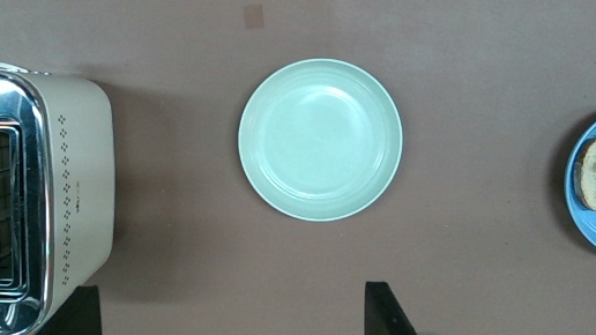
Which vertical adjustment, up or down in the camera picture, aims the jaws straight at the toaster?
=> up
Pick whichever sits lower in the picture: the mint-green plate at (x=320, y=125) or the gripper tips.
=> the gripper tips
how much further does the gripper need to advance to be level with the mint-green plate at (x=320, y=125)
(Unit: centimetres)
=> approximately 39.7 centimetres
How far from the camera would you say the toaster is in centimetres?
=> approximately 39.0 centimetres
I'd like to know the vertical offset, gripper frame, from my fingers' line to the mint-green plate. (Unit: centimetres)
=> 2.7 centimetres up
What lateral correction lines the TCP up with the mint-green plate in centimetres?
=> 8.0 centimetres right
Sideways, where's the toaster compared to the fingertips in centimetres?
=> 19.9 centimetres left
